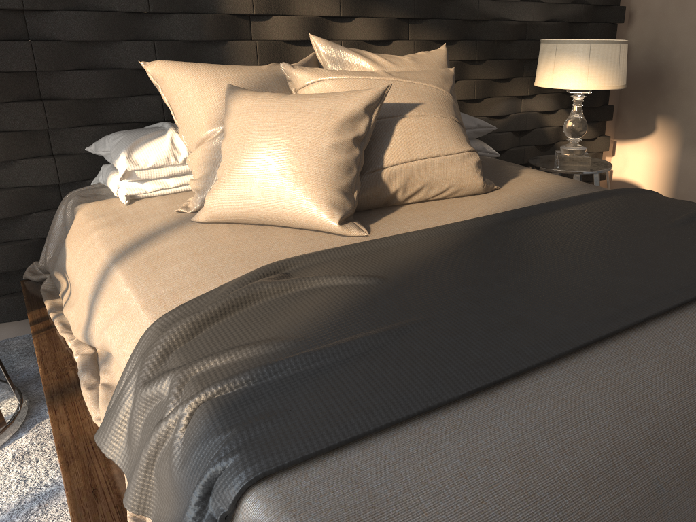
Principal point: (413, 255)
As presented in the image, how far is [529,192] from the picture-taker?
204 cm

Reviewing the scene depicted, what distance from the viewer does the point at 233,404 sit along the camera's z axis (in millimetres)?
927

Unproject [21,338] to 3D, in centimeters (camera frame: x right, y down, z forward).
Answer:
(-154, 33, 234)

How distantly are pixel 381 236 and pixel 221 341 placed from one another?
610mm

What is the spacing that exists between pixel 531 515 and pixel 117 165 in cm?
173

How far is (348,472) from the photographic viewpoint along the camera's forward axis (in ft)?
2.66

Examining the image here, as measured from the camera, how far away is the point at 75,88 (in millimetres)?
2164

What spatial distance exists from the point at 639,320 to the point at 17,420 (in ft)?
5.91

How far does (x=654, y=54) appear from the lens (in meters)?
3.77

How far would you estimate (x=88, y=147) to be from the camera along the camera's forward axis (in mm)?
2197

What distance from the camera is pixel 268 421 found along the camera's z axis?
88 centimetres

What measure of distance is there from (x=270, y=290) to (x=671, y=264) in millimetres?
912

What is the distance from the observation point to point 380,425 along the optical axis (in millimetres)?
865

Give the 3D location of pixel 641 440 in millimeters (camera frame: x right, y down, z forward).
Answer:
(354, 288, 929)

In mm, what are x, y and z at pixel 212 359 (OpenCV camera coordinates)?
(-347, 181, 1030)

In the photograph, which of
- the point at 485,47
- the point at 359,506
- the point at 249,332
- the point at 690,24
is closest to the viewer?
the point at 359,506

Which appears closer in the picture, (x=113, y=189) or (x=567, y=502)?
(x=567, y=502)

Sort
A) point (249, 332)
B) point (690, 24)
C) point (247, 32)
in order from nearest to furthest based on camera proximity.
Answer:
point (249, 332)
point (247, 32)
point (690, 24)

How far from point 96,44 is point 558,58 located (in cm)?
202

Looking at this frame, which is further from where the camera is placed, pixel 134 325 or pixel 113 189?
pixel 113 189

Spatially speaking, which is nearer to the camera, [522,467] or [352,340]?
[522,467]

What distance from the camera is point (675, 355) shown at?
3.60ft

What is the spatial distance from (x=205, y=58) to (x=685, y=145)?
2846 millimetres
